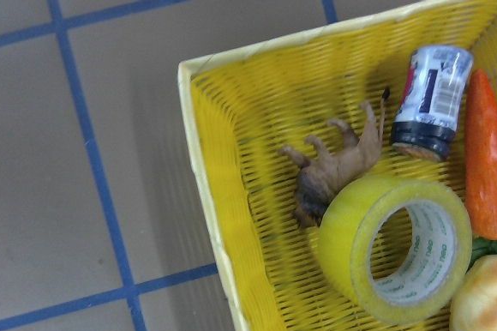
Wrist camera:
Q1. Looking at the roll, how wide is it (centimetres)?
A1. 12.0

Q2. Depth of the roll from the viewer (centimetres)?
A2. 31.4

